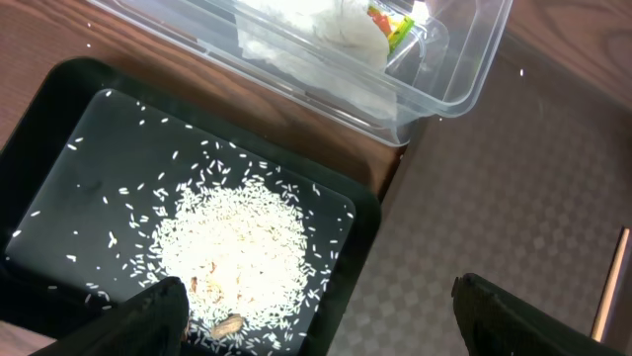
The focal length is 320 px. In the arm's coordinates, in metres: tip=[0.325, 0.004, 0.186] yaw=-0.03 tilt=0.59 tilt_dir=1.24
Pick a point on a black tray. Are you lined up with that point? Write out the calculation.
Black tray: pixel (51, 311)
Where the gripper would land: (273, 239)
Gap right in the image ~ -0.168 m
Gap up in the image ~ -0.054 m
Image right, in the arm's axes = (cos(yaw), sin(yaw)) = (cos(-0.03), sin(-0.03)) = (1.000, -0.030)
Image up, in the arm's axes = (-sin(yaw), cos(yaw)) = (0.030, 1.000)
Move = gap right * image right + gap up * image up = -0.168 * (1.000, -0.030) + (-0.054) * (0.030, 1.000) = (-0.170, -0.049) m
New position = tip + move = (0.325, 0.004) + (-0.170, -0.049) = (0.155, -0.045) m
Distance to move = sqrt((-0.170)**2 + (-0.049)**2) = 0.177 m
Lined up (within 0.02 m)? 0.177 >= 0.02, so no
